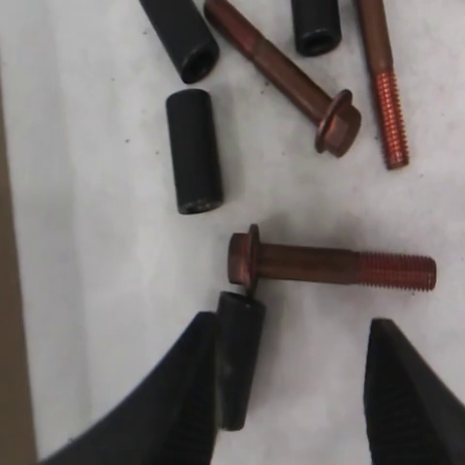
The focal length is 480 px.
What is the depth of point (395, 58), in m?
0.17
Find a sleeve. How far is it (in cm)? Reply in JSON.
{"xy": [240, 363], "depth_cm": 15.5}
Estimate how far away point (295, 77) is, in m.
0.17
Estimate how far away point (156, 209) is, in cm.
17.9
